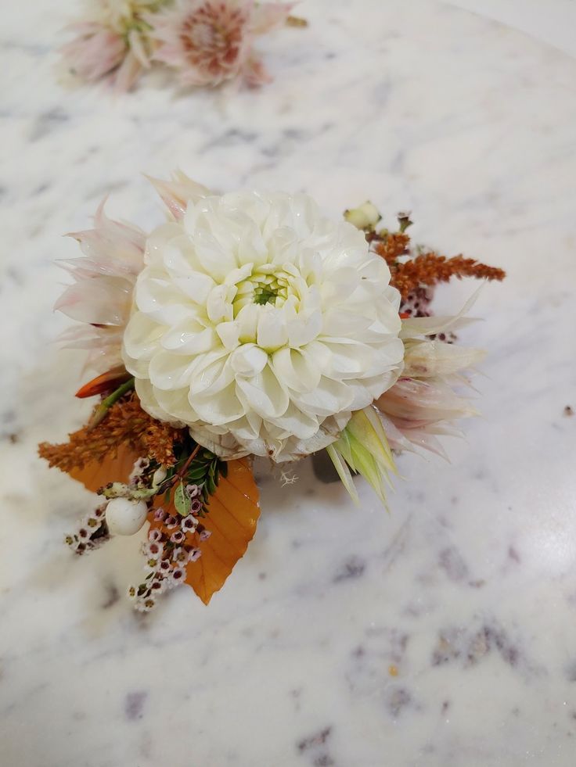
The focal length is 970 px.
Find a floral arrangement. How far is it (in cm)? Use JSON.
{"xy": [249, 367], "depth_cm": 27.4}
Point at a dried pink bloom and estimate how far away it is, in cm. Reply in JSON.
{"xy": [102, 288], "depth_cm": 30.7}
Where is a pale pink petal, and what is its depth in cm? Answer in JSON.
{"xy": [97, 301], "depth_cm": 30.8}
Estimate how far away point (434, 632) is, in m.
0.34
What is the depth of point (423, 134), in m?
0.43
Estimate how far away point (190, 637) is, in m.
0.33
